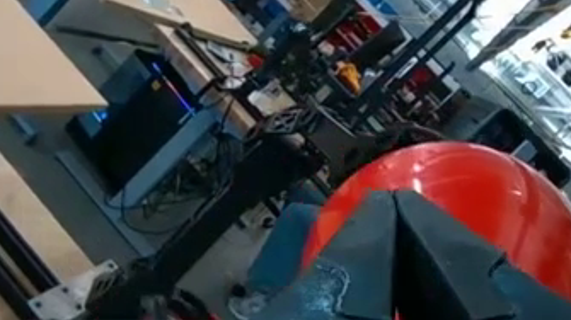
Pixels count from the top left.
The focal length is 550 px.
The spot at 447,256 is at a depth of 7.4 cm.
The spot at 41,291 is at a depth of 82.9 cm.
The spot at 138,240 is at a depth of 243.1 cm.
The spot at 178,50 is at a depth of 229.5 cm.
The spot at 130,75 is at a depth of 258.7 cm.
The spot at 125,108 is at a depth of 254.2 cm.
